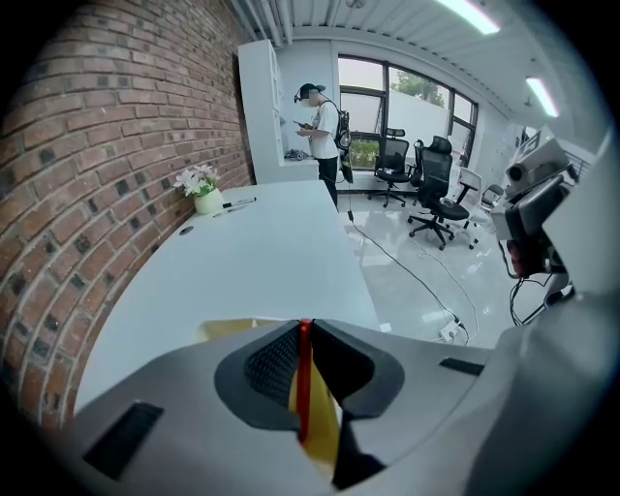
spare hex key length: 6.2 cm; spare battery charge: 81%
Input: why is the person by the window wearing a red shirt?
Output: The shirt is white, not red.
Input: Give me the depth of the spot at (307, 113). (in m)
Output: approx. 1.77 m
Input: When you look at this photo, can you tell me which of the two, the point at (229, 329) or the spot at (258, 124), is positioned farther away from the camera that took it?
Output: the spot at (258, 124)
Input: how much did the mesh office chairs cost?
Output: The photo can't tell me what the chairs cost.
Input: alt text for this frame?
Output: Wrist-camera view of an office with a brick wall
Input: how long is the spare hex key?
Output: The spare hex key is 6.2 cm long.
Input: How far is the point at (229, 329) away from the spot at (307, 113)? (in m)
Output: approx. 2.70 m
